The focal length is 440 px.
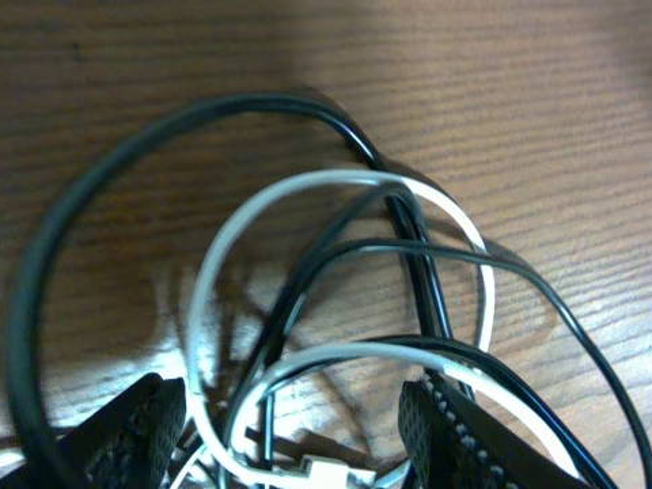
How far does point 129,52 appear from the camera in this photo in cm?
9.1

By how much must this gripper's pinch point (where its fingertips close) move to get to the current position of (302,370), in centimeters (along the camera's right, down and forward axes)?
(0.1, 0.0, 2.4)

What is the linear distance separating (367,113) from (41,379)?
103 mm

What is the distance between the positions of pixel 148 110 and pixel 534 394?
13.9 cm

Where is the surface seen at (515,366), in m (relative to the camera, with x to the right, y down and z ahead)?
(0.065, 0.042, 0.157)

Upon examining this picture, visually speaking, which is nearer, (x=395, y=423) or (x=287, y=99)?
(x=287, y=99)

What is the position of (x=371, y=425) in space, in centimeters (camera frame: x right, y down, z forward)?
(1.4, 5.6, 13.7)

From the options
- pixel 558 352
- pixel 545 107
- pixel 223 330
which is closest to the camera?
pixel 223 330

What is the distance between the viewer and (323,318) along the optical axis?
0.12 m

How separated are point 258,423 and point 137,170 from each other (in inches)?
2.93

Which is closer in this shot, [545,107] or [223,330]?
[223,330]

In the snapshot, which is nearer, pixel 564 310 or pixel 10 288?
pixel 10 288

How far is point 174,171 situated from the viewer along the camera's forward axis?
100mm

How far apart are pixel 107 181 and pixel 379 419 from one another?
104 mm

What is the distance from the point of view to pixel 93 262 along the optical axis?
3.81 inches

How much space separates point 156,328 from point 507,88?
117 millimetres

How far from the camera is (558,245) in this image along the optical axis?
15.3 cm

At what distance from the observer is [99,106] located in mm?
91

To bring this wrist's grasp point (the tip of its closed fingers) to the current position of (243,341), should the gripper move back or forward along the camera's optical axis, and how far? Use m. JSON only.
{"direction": "forward", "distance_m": 0.020}

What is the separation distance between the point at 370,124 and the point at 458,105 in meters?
0.03

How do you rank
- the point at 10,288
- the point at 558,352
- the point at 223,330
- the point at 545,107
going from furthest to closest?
1. the point at 558,352
2. the point at 545,107
3. the point at 223,330
4. the point at 10,288

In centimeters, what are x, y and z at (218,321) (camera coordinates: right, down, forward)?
(-2.8, 2.0, 11.1)

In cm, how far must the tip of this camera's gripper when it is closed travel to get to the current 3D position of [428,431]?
2.9

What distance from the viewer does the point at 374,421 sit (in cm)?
13.7

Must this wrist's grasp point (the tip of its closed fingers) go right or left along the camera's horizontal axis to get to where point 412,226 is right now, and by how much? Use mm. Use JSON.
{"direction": "right", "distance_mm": 32}

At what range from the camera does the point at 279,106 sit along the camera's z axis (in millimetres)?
106

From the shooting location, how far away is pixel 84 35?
0.09 m
